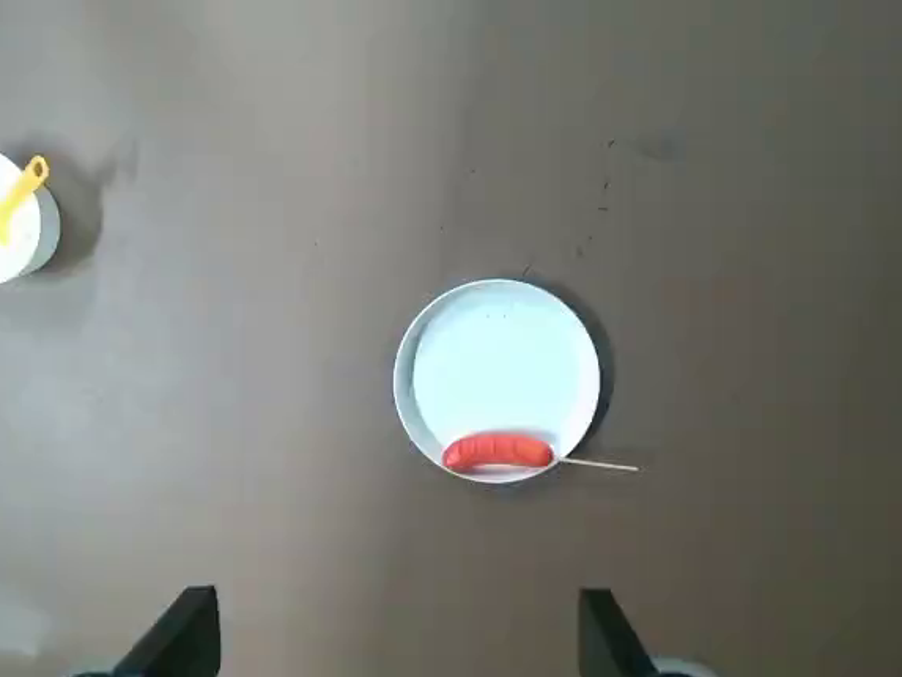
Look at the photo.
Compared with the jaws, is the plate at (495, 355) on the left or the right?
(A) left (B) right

B

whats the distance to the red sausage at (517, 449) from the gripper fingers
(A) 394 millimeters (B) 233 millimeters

A

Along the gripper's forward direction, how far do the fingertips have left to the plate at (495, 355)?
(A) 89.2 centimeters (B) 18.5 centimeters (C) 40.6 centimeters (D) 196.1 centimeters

C

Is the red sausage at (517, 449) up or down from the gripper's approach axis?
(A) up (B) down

B

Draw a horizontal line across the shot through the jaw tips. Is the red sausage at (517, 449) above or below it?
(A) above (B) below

A

